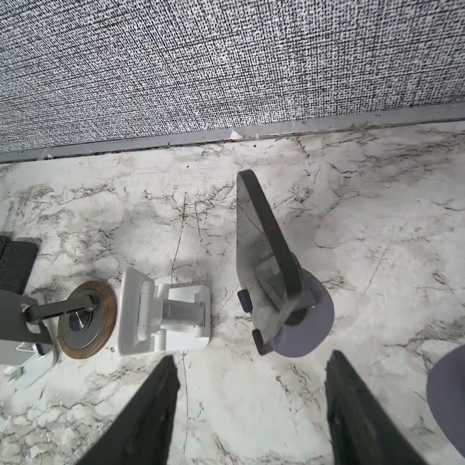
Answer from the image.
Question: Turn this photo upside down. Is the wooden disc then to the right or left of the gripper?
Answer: right

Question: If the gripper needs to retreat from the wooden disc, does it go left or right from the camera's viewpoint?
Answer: right

